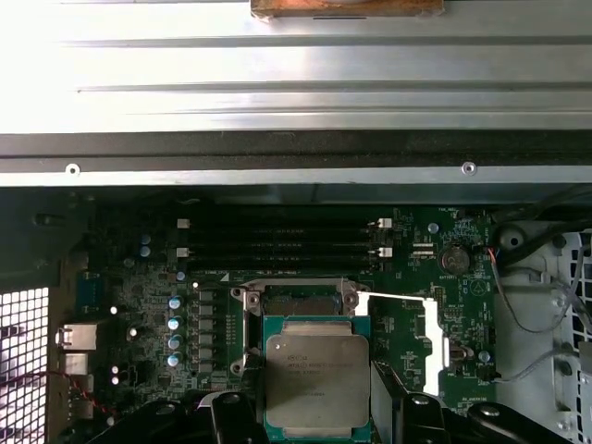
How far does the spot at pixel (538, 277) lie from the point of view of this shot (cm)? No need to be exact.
The spot at pixel (538, 277) sits about 28 centimetres away.
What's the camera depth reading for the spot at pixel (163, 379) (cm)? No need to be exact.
27 centimetres or so.
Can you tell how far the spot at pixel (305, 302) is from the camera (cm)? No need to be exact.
Maybe 27 centimetres.
